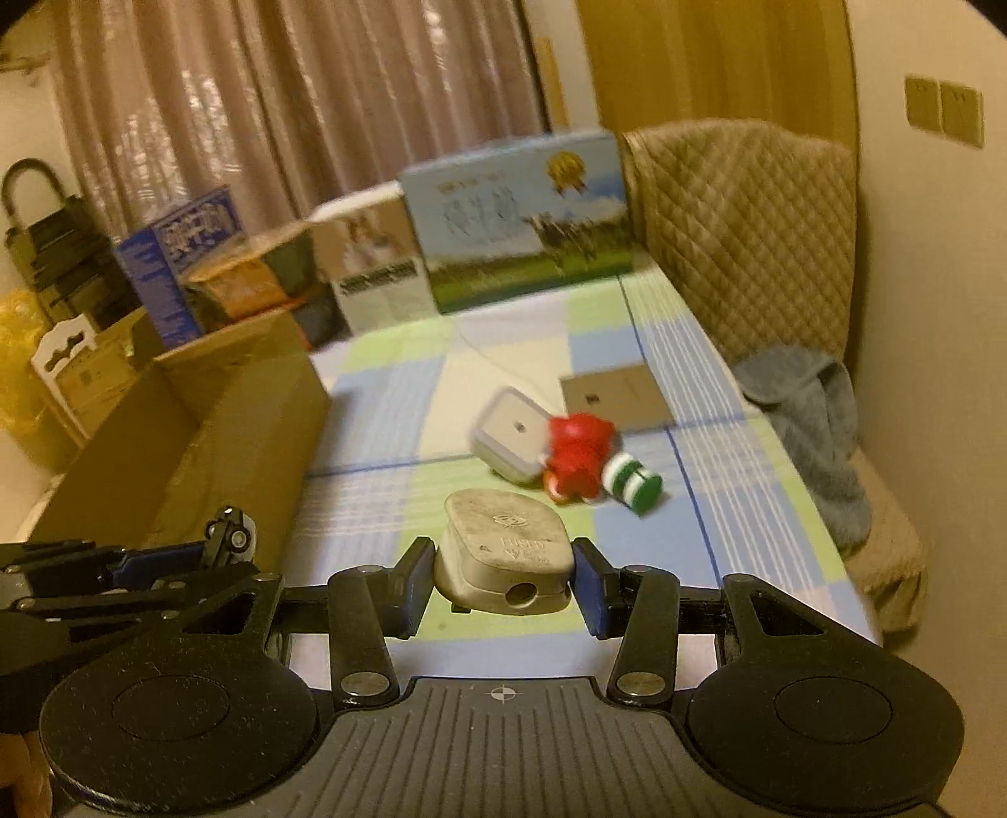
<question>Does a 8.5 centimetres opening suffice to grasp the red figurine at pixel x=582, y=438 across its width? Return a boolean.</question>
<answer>True</answer>
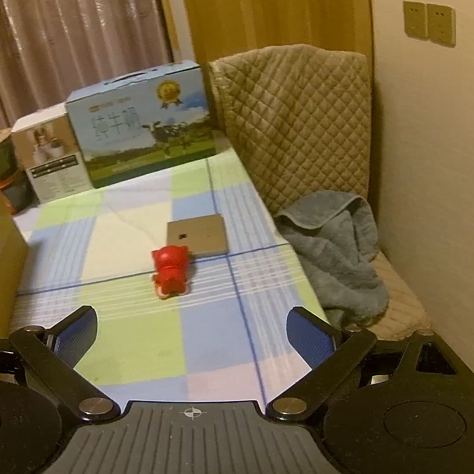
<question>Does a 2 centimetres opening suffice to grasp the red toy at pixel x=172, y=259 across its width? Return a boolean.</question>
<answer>False</answer>
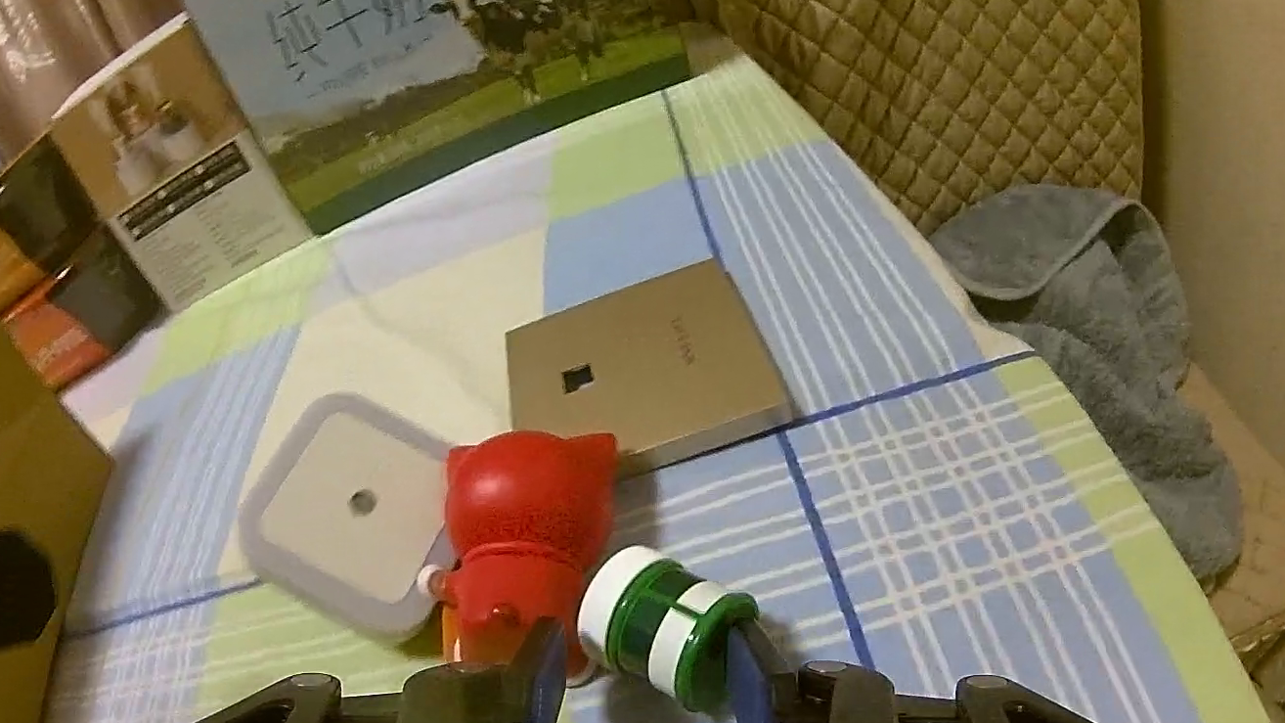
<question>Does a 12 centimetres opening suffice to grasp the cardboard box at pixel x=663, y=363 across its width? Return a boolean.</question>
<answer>True</answer>
